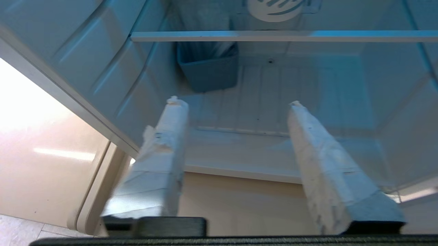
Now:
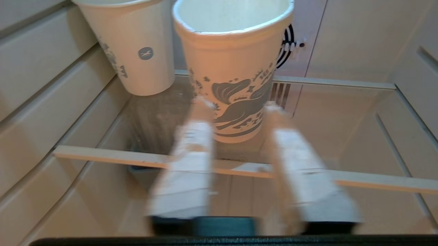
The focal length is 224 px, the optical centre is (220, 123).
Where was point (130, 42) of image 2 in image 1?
out of view
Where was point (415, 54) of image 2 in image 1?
out of view
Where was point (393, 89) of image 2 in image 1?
out of view
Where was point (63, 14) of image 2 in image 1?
out of view
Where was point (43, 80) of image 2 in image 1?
out of view
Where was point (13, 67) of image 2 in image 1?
out of view
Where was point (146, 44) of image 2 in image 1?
out of view
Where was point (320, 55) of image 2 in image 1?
out of view
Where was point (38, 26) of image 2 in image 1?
out of view
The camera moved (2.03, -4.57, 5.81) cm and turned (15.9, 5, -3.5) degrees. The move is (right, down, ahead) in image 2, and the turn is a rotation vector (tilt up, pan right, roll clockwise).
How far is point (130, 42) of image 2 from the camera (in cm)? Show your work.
In image 1: out of view, so can't triangulate
Depth ≈ 22.7 cm
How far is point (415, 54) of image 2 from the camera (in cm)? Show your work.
In image 1: out of view, so can't triangulate
Depth ≈ 26.3 cm
